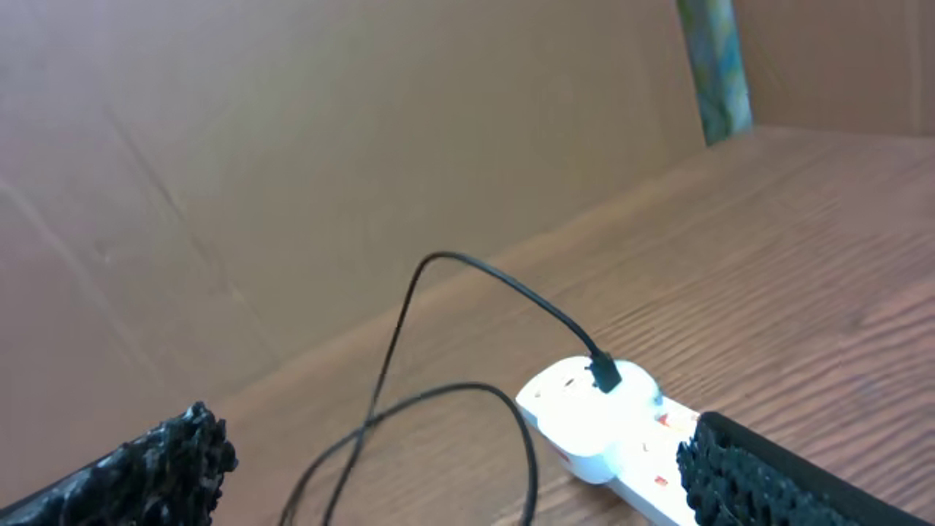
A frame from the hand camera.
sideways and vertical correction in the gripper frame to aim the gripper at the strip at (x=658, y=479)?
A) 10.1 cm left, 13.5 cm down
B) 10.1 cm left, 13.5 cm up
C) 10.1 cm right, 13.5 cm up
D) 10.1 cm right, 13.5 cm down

D

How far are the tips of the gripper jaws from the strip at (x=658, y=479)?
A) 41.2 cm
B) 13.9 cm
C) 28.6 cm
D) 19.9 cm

D

